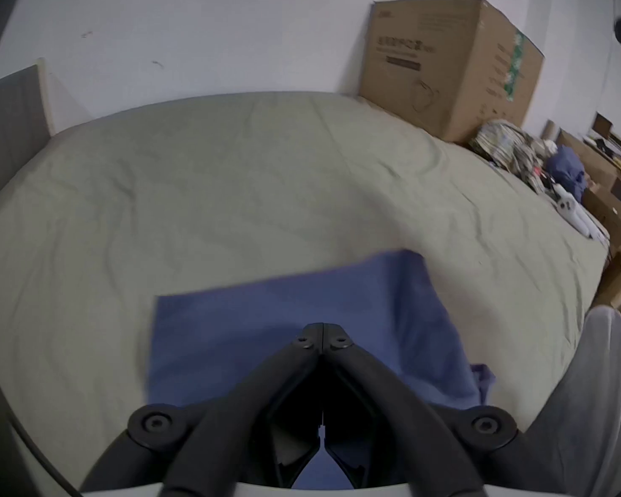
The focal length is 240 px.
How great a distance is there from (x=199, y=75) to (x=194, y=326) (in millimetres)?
1012

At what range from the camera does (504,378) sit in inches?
6.33

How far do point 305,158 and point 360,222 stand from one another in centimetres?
18.8

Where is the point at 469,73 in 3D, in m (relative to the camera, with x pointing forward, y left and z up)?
(0.461, -0.463, 0.497)

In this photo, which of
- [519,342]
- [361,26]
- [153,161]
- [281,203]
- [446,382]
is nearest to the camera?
[446,382]

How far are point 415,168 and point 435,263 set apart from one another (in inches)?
10.10

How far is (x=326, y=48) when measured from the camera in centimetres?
80.6

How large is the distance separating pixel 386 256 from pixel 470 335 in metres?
0.126

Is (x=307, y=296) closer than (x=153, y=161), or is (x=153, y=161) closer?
(x=307, y=296)

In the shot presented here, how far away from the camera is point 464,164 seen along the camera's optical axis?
0.500m

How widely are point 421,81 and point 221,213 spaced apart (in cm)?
80.0

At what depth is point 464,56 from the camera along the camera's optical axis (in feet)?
1.443

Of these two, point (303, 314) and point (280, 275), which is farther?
point (280, 275)

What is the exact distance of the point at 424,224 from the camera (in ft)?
1.017

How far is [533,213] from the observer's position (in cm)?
38.2

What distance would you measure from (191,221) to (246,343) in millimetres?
172

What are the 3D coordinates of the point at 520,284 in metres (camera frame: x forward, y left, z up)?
(0.243, -0.285, -0.059)

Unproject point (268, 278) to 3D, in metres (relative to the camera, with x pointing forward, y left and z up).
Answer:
(0.229, 0.041, -0.030)

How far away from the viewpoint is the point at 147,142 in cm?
43.4

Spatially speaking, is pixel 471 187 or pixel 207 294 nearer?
pixel 207 294

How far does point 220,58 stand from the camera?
0.718 meters

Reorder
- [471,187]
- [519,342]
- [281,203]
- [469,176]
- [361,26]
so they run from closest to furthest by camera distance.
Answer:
[519,342] < [281,203] < [471,187] < [469,176] < [361,26]

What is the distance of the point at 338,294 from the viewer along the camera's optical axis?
0.717ft
